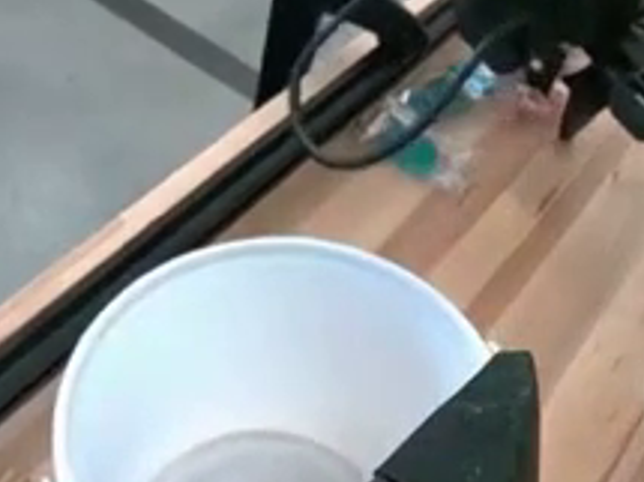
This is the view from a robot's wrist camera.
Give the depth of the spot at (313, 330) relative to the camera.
39.9 cm
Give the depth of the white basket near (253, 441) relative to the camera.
44.4 cm
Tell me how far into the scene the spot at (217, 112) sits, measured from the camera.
185.6 cm
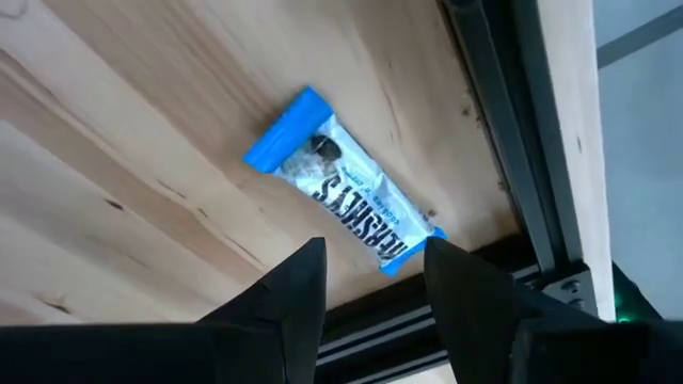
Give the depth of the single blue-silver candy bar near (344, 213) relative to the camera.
13.8 cm
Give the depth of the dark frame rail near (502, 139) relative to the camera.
11.8 cm
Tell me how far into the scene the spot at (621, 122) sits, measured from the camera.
121.3 cm
